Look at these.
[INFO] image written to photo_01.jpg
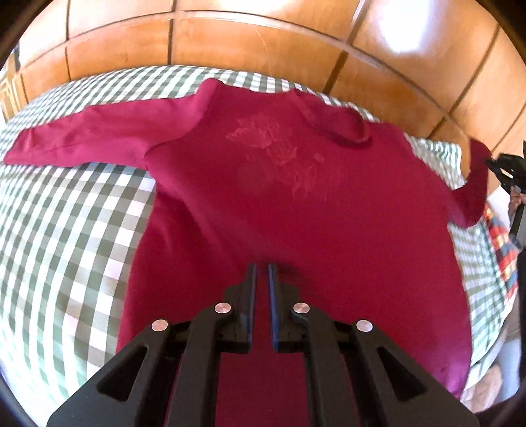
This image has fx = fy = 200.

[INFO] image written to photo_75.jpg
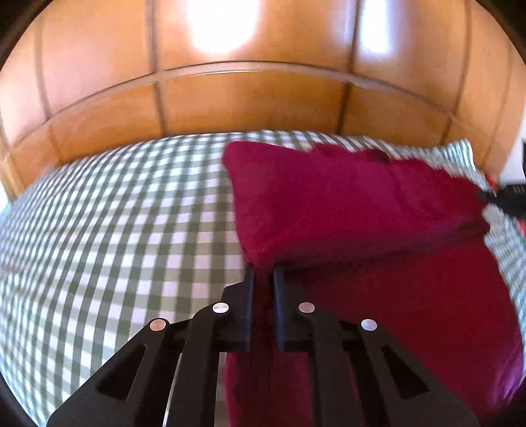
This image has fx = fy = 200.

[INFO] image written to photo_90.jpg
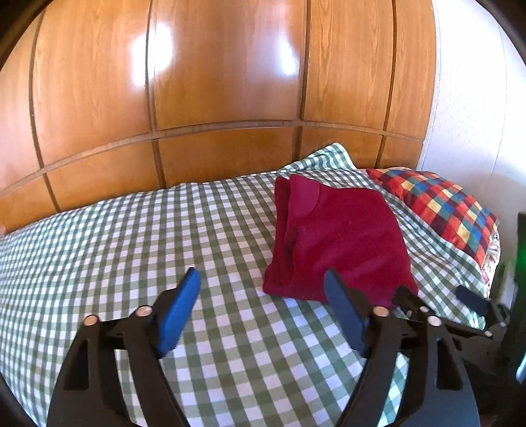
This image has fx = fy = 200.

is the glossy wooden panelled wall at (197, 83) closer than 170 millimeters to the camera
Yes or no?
No.
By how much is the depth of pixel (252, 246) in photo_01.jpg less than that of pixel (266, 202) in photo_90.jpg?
322 millimeters.
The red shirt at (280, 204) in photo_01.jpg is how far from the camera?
156 millimeters.
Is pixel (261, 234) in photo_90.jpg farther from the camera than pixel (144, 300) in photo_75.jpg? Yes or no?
Yes.
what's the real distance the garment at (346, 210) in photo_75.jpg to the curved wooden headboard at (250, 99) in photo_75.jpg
337 millimeters.
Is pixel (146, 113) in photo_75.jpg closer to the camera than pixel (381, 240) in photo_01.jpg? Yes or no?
No.
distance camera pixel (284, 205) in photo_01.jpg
157 millimeters.
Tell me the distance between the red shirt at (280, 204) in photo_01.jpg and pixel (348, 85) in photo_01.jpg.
473 millimeters.
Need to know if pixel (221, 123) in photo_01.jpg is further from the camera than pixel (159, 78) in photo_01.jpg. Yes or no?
No.
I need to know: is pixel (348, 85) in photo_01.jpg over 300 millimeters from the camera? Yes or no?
Yes.
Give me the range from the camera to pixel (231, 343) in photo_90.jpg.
209 millimeters.
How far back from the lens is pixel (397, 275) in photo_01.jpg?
145 millimeters.
